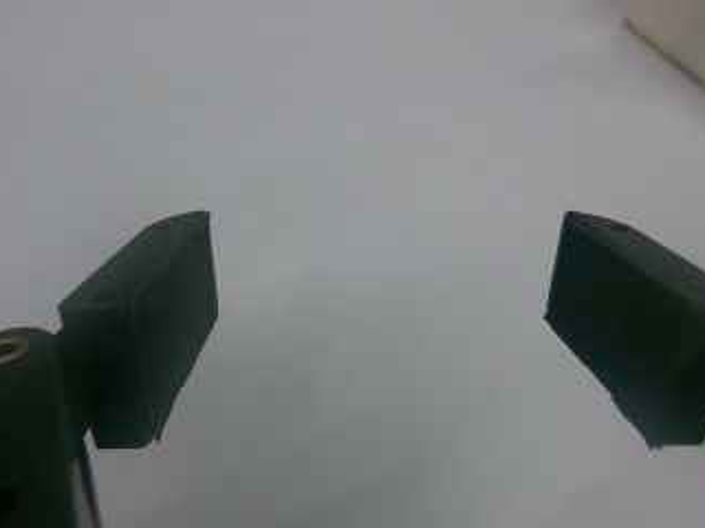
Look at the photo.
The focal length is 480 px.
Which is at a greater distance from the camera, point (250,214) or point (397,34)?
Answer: point (397,34)
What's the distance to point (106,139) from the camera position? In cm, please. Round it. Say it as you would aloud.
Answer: twenty-four centimetres
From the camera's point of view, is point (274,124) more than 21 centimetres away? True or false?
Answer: true
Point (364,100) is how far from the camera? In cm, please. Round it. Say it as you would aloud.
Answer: twenty-nine centimetres
